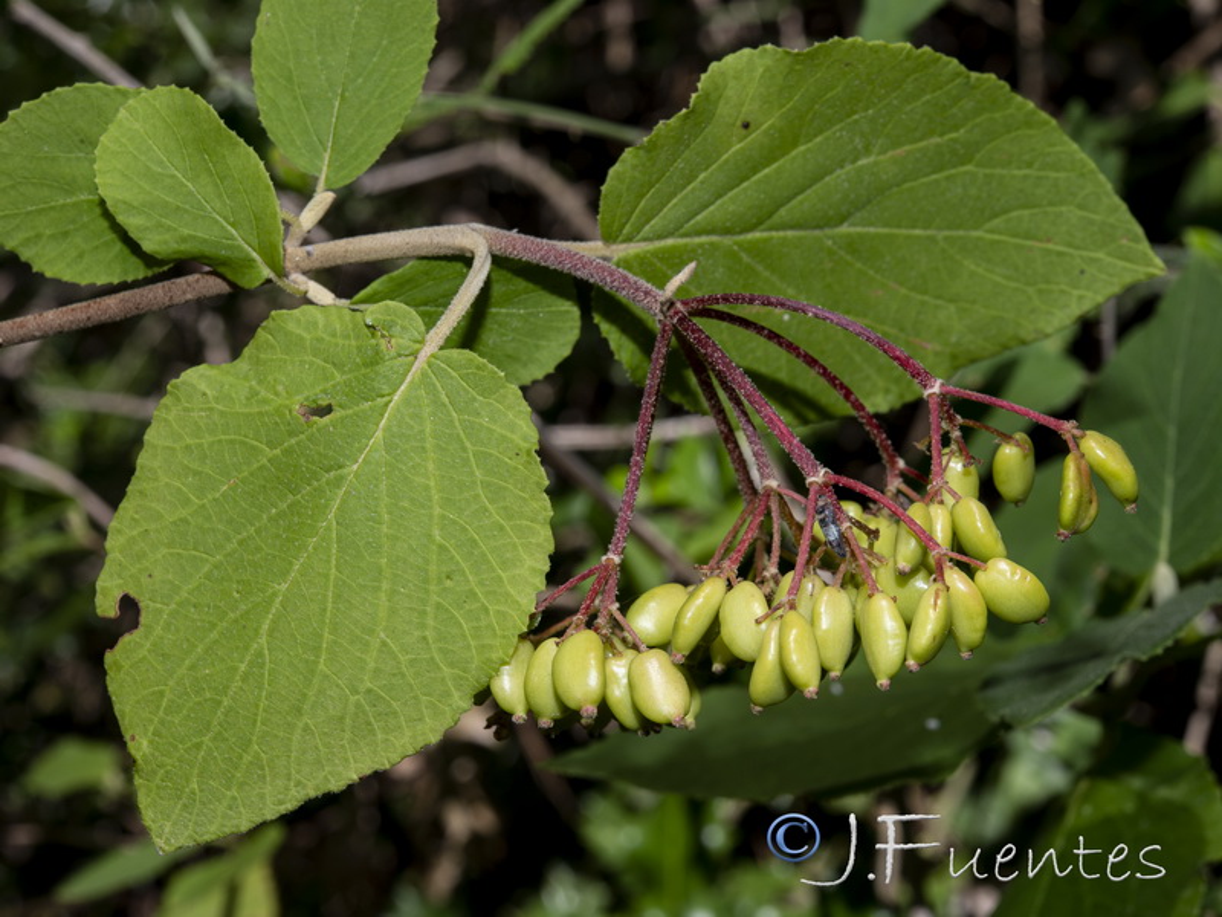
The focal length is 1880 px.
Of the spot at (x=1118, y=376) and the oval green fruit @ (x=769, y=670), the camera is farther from the spot at (x=1118, y=376).
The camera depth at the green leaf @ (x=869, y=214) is 19 centimeters.
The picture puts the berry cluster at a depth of 17 centimeters.
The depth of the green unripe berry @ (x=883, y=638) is 17 centimeters.
